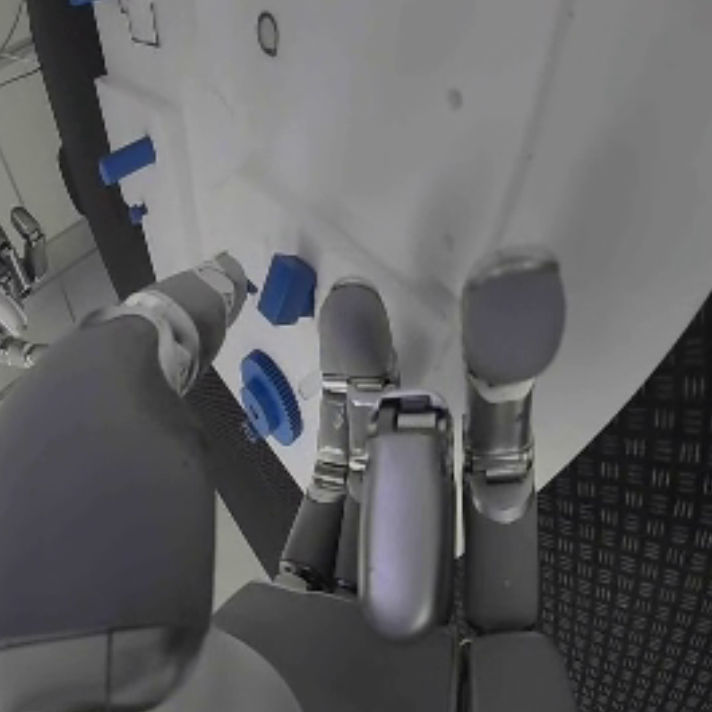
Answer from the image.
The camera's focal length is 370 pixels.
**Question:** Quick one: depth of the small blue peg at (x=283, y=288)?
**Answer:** Roughly 14.6 cm from the viewpoint.

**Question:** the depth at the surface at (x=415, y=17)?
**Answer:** Depth: 9.1 cm.

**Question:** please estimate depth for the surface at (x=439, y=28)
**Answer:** It's about 8.9 cm away.

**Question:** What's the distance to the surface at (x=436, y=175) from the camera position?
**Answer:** Roughly 11.3 cm.

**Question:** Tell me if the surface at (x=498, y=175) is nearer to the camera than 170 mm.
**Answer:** Yep

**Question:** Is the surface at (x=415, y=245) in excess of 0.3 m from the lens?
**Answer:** Nope

